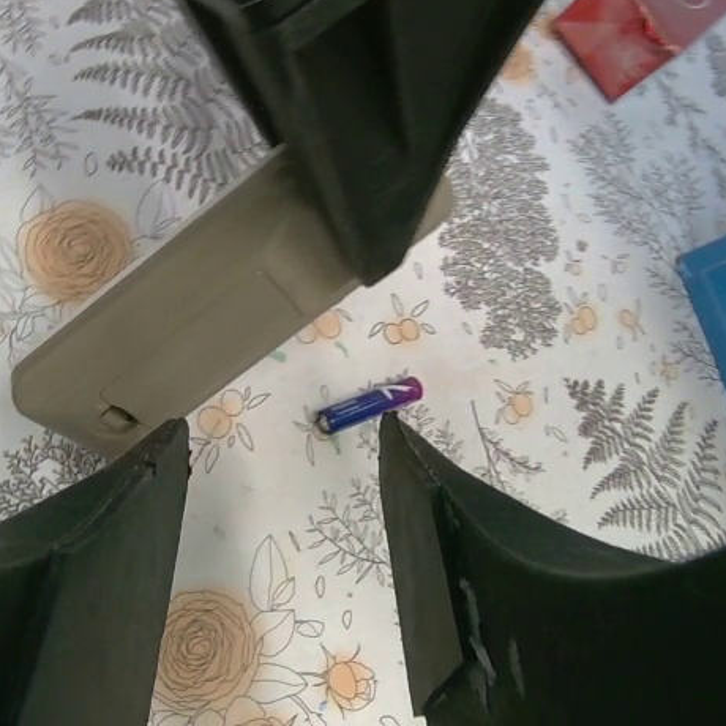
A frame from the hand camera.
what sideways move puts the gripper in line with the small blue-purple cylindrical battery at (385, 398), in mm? 38 to the right
